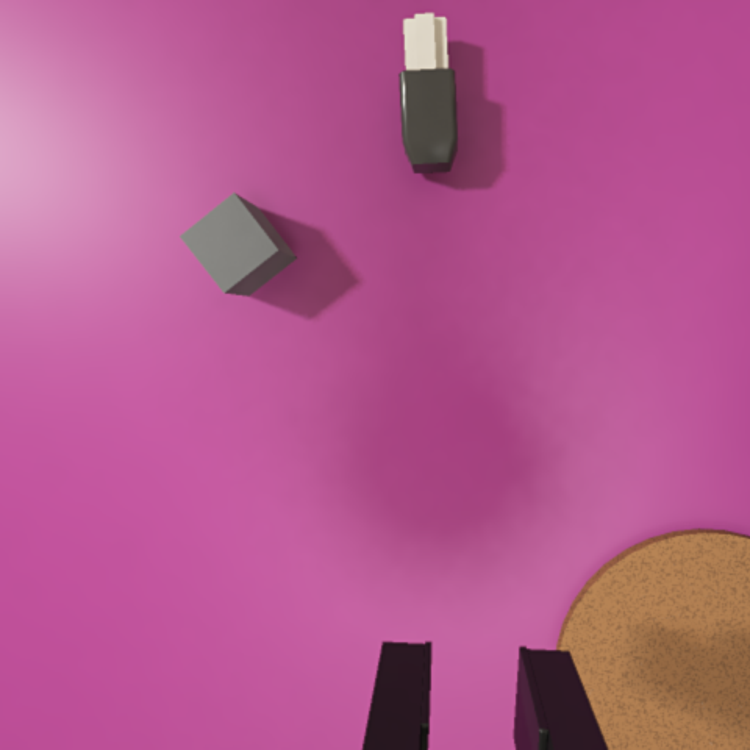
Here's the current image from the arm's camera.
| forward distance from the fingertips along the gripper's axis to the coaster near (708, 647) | 0.063 meters |
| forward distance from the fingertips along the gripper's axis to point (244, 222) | 0.048 meters |
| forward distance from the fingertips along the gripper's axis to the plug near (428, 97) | 0.052 meters |
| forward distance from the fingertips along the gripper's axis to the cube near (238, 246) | 0.048 meters |
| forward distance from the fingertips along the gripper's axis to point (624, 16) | 0.066 meters |
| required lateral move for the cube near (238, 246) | left |
